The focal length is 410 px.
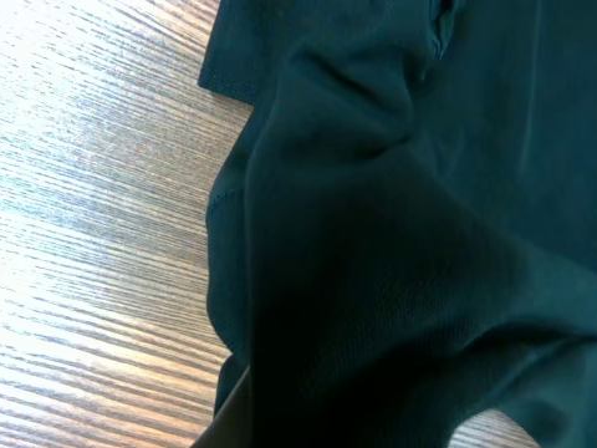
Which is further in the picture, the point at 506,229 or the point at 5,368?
the point at 506,229

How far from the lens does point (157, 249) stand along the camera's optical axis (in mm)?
178

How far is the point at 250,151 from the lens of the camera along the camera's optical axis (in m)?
0.171

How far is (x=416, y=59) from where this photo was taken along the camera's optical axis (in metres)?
0.179

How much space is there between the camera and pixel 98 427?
0.193 m

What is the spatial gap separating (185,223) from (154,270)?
1.02 inches

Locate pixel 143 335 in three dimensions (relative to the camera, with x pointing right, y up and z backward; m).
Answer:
(-0.072, -0.052, -0.186)

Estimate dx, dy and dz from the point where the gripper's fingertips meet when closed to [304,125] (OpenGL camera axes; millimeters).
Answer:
(4, 75, -73)

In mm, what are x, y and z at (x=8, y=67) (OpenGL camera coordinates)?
(-109, 59, -149)

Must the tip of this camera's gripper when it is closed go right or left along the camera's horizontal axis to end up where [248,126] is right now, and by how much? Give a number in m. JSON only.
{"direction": "left", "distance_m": 0.020}

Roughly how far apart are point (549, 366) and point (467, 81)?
0.158m

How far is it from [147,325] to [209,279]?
36mm

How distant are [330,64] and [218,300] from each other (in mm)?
116

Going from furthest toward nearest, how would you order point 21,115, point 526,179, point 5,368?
1. point 526,179
2. point 5,368
3. point 21,115

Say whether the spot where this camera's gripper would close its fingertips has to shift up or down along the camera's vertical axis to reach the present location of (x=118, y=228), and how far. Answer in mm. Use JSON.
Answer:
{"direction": "up", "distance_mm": 32}

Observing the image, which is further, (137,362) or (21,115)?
(137,362)

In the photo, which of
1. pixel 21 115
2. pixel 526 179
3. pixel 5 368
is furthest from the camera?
pixel 526 179

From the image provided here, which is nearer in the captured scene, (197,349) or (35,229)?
(35,229)

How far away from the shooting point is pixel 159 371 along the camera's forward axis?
19.3 centimetres

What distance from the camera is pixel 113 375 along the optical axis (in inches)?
7.40

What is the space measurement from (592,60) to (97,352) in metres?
0.279

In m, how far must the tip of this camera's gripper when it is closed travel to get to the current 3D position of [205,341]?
0.110

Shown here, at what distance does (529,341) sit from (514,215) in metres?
0.067

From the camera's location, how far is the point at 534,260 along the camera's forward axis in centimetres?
20.5

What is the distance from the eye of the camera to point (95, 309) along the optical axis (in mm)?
178

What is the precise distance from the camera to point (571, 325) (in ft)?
0.722

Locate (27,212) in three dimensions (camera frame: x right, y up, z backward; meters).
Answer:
(-0.110, 0.005, -0.163)
